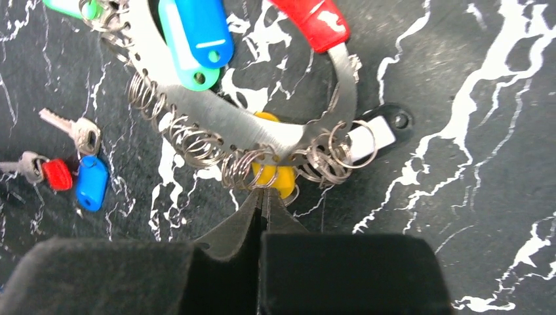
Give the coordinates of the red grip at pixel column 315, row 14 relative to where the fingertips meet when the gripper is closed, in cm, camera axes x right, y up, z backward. (2.4, 7.9, 2.9)
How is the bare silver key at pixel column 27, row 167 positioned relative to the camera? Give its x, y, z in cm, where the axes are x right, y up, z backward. (-19.6, -0.6, -22.0)
